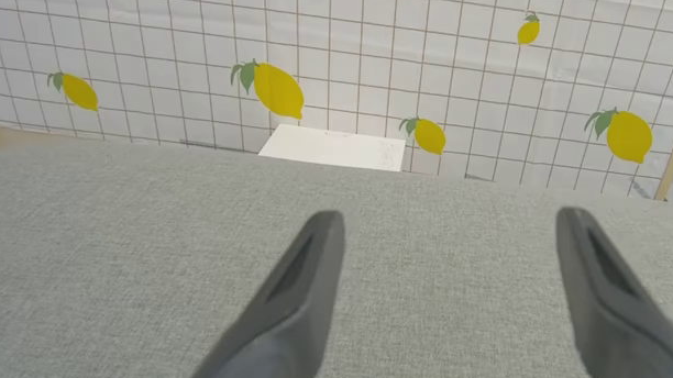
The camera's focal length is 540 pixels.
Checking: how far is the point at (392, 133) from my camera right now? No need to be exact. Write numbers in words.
Nine hundred thirteen millimetres
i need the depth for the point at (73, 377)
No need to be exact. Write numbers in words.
Two hundred thirty-nine millimetres
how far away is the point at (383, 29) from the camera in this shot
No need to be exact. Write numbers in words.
Eight hundred twenty-three millimetres
